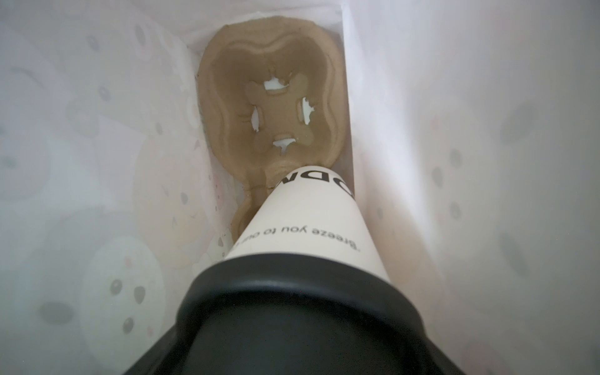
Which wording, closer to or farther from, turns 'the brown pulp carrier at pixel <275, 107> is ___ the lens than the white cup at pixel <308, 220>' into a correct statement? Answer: farther from
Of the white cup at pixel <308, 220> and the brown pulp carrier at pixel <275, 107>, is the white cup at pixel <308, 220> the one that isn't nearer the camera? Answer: no
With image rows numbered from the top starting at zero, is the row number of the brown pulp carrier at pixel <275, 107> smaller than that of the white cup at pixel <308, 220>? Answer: yes
